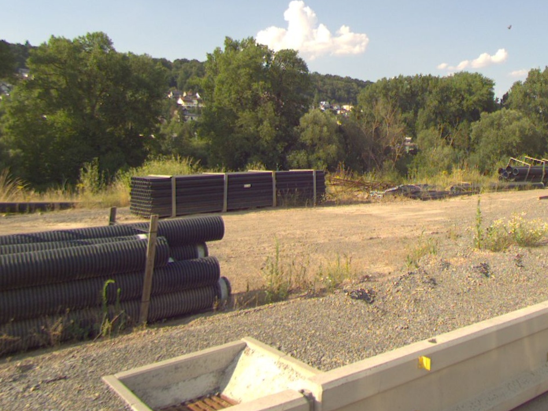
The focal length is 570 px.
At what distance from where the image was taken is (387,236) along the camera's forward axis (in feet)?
36.7

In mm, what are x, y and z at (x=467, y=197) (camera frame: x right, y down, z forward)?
(7234, -254, 20893)

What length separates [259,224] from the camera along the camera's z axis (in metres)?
12.9

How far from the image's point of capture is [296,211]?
627 inches

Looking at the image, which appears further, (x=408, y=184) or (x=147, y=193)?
(x=408, y=184)

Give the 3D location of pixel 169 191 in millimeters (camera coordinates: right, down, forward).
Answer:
(-2662, -365, 15196)

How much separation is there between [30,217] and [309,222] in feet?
23.2

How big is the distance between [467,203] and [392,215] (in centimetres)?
451

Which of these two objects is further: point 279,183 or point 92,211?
point 279,183

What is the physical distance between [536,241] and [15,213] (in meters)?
13.8

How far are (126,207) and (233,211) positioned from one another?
3.32 meters

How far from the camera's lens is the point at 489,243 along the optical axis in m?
9.08

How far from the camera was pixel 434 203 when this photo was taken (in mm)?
18597

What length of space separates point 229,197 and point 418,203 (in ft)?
20.4

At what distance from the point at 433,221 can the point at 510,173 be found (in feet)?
57.9

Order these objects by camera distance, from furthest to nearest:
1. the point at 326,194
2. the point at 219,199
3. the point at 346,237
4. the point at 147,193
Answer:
the point at 326,194 → the point at 219,199 → the point at 147,193 → the point at 346,237

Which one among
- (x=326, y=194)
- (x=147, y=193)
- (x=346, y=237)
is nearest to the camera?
(x=346, y=237)

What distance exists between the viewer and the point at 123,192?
18.6 m

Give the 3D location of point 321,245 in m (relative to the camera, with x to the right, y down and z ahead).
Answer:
(0.85, 0.67, 10.18)

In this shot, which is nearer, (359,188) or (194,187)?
(194,187)

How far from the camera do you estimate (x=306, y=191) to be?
17.9 meters

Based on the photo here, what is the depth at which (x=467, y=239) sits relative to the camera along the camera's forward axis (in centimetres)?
1026

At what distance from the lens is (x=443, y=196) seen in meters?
21.1
